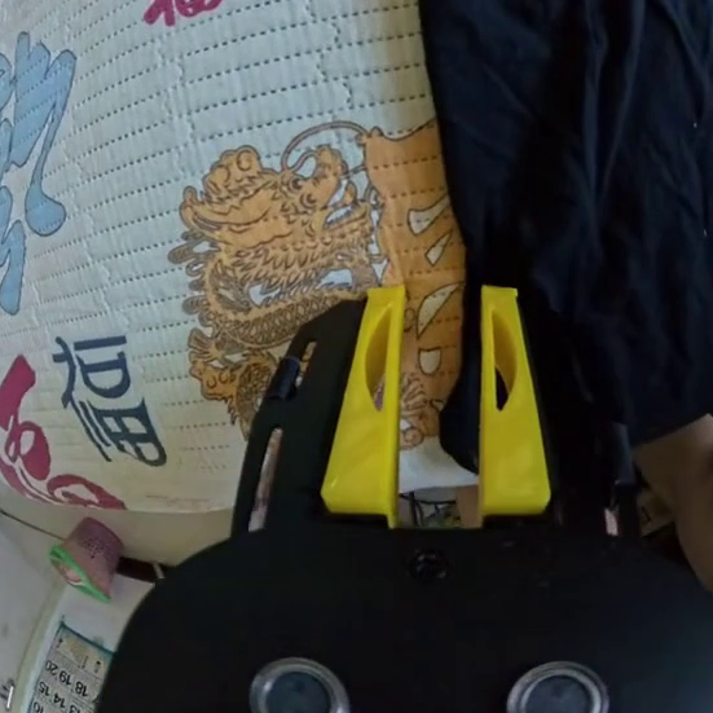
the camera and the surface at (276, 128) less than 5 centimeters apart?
no
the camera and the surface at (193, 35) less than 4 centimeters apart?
no
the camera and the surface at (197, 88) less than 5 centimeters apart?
no
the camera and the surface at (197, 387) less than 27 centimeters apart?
yes
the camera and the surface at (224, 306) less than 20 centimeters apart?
yes
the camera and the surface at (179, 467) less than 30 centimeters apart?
yes
